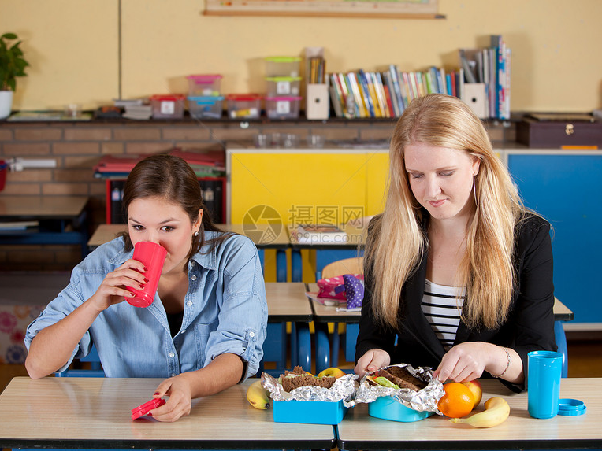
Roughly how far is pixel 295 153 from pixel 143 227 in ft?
7.51

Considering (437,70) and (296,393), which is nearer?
(296,393)

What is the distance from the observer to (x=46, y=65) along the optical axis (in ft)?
14.0

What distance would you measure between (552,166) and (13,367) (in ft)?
9.87

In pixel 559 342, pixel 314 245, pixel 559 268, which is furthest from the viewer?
pixel 559 268

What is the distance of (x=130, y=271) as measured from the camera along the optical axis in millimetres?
1542

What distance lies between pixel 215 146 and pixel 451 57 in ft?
4.91

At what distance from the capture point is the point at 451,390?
147 cm

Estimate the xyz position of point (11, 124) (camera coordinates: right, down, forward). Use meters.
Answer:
(-1.68, -0.58, 4.29)

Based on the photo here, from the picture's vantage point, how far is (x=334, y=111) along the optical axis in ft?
14.1

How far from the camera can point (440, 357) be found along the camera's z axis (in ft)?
5.66

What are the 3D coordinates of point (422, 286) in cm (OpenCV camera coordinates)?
(29, 14, 176)

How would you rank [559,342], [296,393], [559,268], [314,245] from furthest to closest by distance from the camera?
[559,268]
[314,245]
[559,342]
[296,393]

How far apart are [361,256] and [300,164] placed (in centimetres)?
121

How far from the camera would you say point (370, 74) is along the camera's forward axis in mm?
4151

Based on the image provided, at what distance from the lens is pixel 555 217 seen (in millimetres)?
4078

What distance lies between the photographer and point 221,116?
4.27 metres

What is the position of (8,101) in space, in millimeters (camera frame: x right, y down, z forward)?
(-1639, -697, 4142)

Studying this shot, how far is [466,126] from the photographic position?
1.61 meters

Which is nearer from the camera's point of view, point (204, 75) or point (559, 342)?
point (559, 342)

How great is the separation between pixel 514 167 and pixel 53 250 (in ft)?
8.97

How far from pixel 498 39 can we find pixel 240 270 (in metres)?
2.92

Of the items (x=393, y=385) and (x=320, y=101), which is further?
(x=320, y=101)
